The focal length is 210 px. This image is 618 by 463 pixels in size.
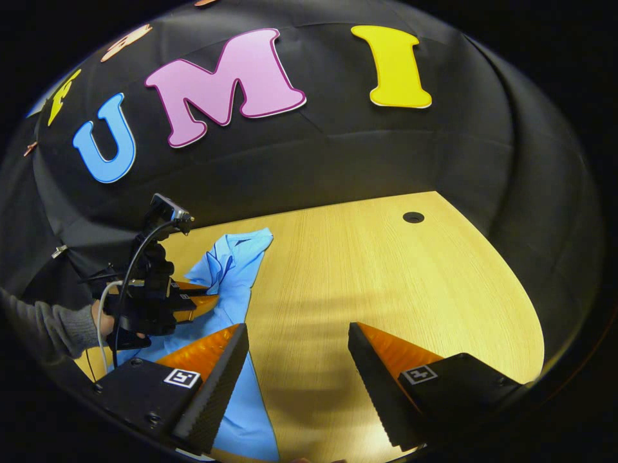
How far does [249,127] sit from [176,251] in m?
0.478

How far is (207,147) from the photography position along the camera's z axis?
432 millimetres

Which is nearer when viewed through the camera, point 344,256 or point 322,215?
point 344,256

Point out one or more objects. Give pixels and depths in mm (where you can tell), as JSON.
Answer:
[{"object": "table", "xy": [396, 289], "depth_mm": 277}, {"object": "grey sleeve", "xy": [62, 329]}, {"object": "shirt", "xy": [235, 267], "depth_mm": 426}]

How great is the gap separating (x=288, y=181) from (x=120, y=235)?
77.5 centimetres

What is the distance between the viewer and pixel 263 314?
11.53 inches

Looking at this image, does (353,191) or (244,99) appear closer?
(244,99)

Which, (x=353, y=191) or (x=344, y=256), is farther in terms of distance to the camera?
(x=353, y=191)

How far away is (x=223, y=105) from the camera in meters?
0.355

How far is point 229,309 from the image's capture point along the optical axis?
0.302m

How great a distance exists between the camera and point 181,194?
53.8 cm

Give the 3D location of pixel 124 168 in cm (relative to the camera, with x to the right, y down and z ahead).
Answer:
(-55.6, -22.9, 41.2)

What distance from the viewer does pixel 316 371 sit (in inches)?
7.60

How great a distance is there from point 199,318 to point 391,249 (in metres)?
0.370

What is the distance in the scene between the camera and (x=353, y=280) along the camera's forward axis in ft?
1.038

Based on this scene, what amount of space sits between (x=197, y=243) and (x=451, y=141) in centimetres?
81.9

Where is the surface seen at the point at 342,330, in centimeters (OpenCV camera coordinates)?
(4.6, 14.7, 24.1)

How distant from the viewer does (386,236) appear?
1.301 ft
